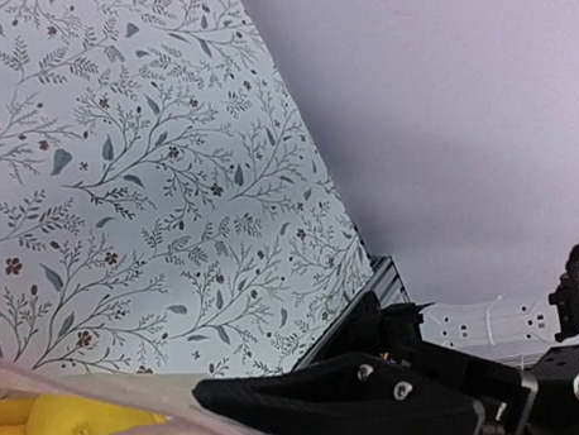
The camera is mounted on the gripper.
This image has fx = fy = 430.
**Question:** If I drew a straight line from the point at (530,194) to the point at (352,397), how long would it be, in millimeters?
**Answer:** 628 mm

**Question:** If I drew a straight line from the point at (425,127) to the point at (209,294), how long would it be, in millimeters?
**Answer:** 457 mm

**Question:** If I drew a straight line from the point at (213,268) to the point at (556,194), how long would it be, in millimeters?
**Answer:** 549 mm

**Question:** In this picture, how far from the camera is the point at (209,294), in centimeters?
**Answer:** Somewhere near 49.3 cm.

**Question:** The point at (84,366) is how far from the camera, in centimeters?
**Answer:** The depth is 35.7 cm.

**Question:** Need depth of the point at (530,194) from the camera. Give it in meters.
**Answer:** Roughly 0.639 m.

